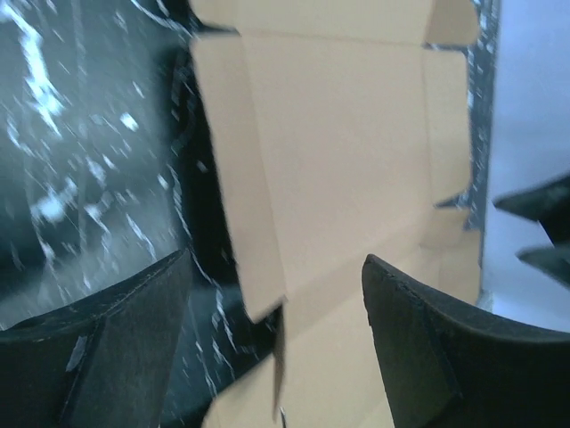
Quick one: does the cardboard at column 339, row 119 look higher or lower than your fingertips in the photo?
higher
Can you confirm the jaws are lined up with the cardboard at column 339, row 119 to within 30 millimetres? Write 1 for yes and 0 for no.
0
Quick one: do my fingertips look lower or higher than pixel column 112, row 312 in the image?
higher
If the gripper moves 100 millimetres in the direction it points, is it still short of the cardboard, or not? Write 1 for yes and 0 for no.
1
